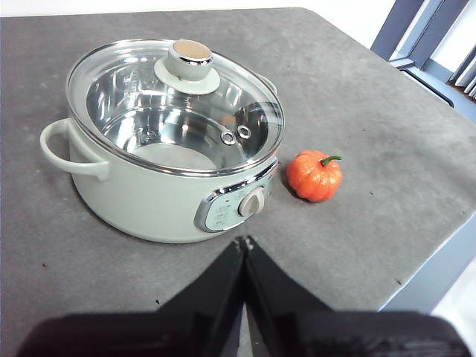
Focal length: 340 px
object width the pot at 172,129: 23.5 cm
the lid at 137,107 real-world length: 24.8 cm
